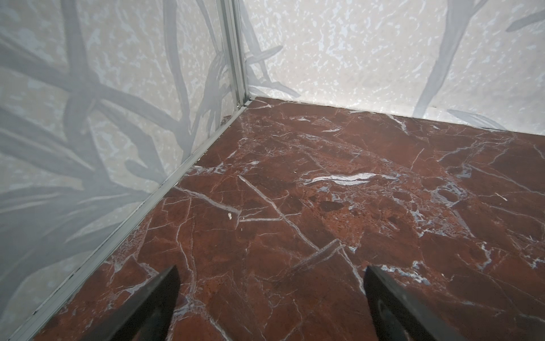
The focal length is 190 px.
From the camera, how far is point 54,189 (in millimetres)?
211

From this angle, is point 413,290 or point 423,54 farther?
point 423,54

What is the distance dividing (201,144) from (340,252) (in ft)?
1.103

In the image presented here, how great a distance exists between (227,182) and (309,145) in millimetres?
143

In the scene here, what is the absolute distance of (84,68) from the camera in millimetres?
214

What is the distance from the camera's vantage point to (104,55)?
22.7 centimetres

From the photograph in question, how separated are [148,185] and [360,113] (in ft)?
1.320

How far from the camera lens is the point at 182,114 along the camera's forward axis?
35.2 cm

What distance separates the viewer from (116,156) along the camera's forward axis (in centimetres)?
26.2

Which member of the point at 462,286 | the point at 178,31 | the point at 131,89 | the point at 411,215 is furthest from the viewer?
the point at 178,31

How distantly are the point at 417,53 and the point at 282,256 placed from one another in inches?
15.21

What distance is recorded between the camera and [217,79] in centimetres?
41.8

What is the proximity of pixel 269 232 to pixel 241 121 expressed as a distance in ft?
0.760

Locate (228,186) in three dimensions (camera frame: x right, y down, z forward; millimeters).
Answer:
(-58, 21, 261)

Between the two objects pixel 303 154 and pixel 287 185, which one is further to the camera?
pixel 303 154

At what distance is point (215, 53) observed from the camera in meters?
0.396

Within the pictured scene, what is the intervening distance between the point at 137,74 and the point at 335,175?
30.5cm

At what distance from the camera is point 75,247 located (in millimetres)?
238

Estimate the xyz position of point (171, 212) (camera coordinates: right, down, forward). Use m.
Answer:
(-0.124, 0.050, 0.236)

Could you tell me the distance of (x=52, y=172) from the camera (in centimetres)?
20.7

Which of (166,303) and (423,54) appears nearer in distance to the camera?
(166,303)

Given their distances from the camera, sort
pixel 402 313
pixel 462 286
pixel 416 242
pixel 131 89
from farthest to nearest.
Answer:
1. pixel 131 89
2. pixel 416 242
3. pixel 462 286
4. pixel 402 313

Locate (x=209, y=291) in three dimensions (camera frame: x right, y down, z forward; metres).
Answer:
(-0.057, 0.104, 0.174)
